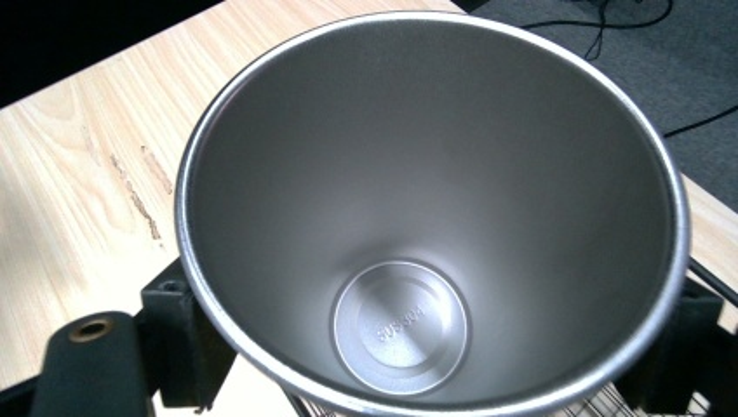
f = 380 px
### How far does point column 164, row 59 lie from the point of view of this shot? Give it in centimetres. Round it. Just the number.
35

### Estimate, in the real 3D scene, the distance from point column 91, row 245 to point column 465, row 131. Give it in centimetres. Round it. Just the number.
30

### Along the viewing direction, how far away is point column 597, row 39? Give it in centimetres. Round it. Just the number.
122

